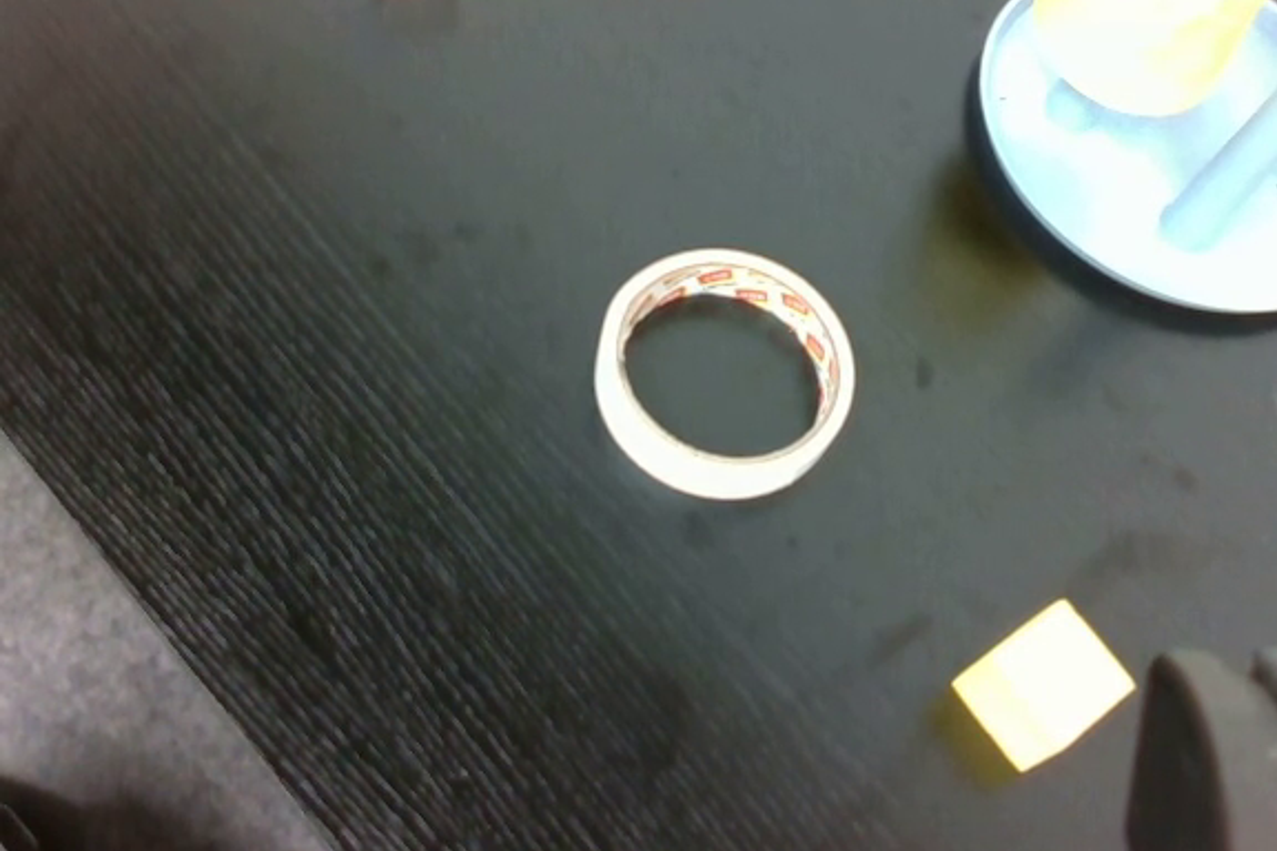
(1) If the yellow cube at pixel x=1051, y=681 and the tape roll were moved into a crowded drawer, which would need the larger clear patch, the tape roll or the yellow cube at pixel x=1051, y=681?
Solution: the tape roll
(2) Which side of the yellow cube at pixel x=1051, y=681 is the midpoint between the tape roll and the yellow cube at pixel x=1051, y=681, left or right?
Solution: left
(3) If a lidar swept both from the same distance, which of the tape roll or the yellow cube at pixel x=1051, y=681 would it hit with more beams?
Solution: the tape roll
(4) Sorting the yellow cube at pixel x=1051, y=681 and the tape roll by pixel row counted from the top, smallest first, which ends up first in the list: the tape roll or the yellow cube at pixel x=1051, y=681?
Solution: the tape roll
(5) If every pixel's x is replaced by image width minus x, does the tape roll then sit to the left or right of the yellow cube at pixel x=1051, y=681?
Solution: right
